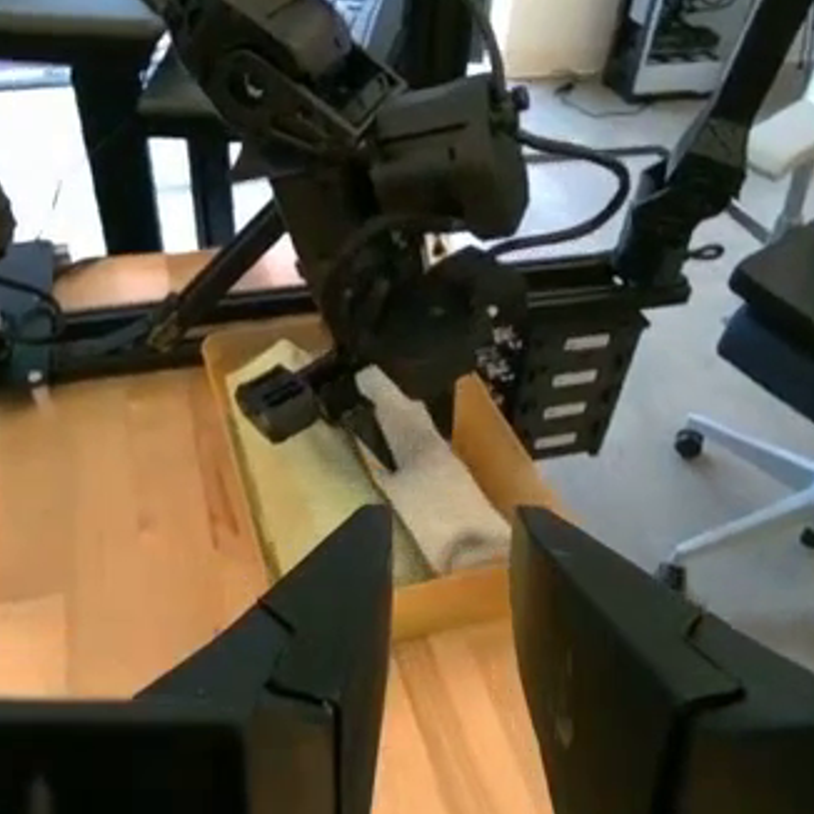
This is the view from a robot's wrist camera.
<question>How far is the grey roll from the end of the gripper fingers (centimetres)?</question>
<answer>38.4</answer>
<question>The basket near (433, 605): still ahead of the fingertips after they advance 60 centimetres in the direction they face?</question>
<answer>No</answer>
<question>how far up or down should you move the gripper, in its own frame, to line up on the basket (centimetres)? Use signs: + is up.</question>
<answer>-21.3</answer>
